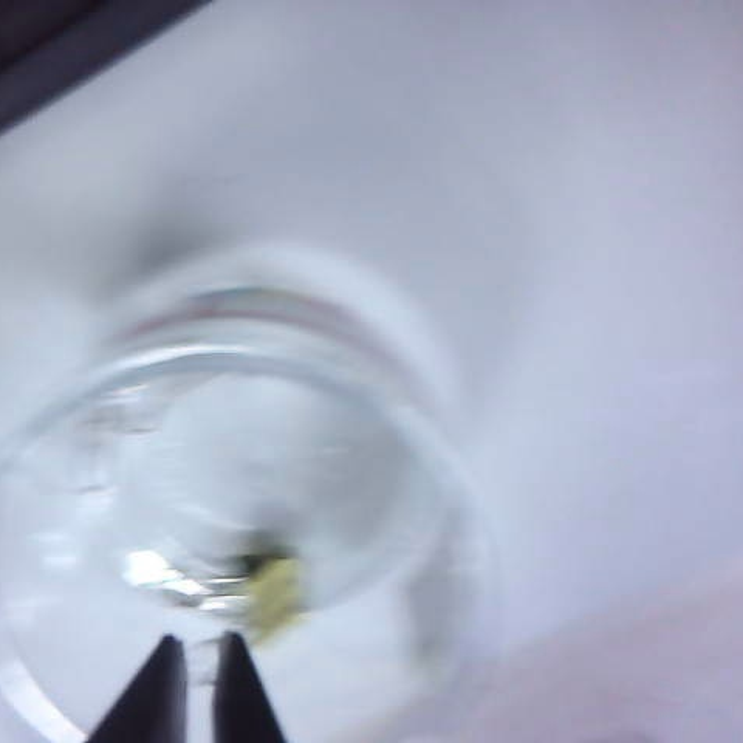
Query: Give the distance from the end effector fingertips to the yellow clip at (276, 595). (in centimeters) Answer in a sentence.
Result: The straight-line distance between the gripper tips and the yellow clip at (276, 595) is 10.7 centimeters.
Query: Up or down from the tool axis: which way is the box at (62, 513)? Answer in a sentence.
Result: In the gripper's frame, pointing straight at the box at (62, 513) requires the gripper to move down.
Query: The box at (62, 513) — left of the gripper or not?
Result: yes
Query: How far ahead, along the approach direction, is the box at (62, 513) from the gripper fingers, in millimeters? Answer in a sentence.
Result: In the gripper's forward direction, the gap from the tips to the box at (62, 513) measures 87 millimeters.
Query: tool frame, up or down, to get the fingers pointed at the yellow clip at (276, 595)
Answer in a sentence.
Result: In the tool frame, pointing straight at the yellow clip at (276, 595) requires the gripper to move down.
